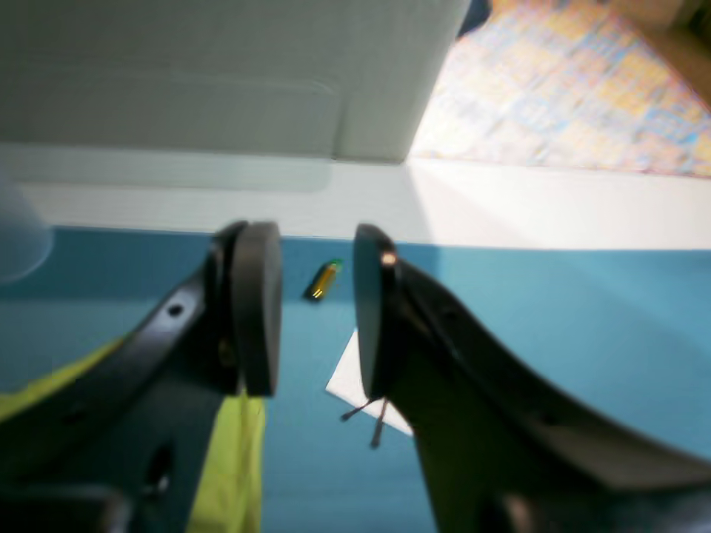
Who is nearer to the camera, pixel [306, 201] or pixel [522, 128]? pixel [306, 201]
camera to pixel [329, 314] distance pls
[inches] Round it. about 16 in
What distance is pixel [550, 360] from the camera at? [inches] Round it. about 17 in
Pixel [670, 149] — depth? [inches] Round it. about 31 in
